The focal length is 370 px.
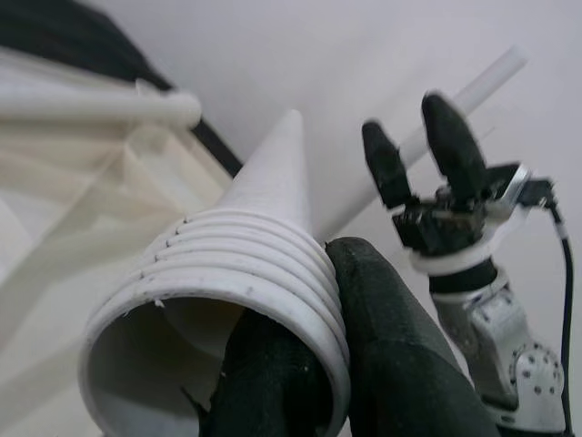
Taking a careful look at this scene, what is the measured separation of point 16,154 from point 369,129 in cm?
30.3

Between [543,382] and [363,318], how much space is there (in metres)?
0.286

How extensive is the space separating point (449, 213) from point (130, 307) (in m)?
0.255

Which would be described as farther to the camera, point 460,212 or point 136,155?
point 136,155

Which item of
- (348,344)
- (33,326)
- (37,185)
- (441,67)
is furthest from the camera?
(441,67)

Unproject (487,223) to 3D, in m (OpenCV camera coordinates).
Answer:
(0.138, 0.002, 0.269)

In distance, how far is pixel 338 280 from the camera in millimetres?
73

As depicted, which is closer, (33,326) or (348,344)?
(348,344)

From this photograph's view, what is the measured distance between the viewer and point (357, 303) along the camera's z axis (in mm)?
65

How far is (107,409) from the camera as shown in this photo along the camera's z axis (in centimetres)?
6.6

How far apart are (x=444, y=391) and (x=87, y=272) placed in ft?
0.946

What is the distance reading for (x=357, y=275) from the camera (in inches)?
2.79

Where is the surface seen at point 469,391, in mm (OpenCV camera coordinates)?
(29, 29, 63)

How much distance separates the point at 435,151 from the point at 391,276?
212 mm

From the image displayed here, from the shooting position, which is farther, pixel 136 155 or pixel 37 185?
pixel 136 155

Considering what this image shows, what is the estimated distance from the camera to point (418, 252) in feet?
0.961

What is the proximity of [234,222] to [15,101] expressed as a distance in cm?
37.3

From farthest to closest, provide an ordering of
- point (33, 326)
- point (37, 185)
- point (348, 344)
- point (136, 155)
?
point (136, 155), point (37, 185), point (33, 326), point (348, 344)

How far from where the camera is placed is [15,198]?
0.290 m

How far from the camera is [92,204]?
33.9 cm

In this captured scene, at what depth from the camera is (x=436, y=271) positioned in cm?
27.8

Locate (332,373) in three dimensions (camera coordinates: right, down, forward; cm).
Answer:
(0.6, 2.4, 5.9)

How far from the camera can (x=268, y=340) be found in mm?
58
